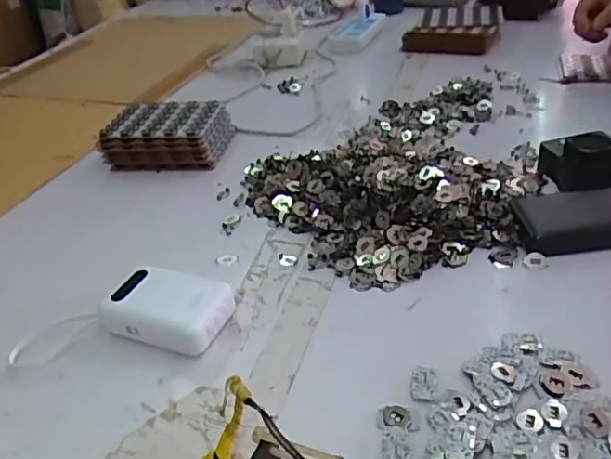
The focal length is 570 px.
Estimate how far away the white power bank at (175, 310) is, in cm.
50.3
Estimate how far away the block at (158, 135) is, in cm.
78.5
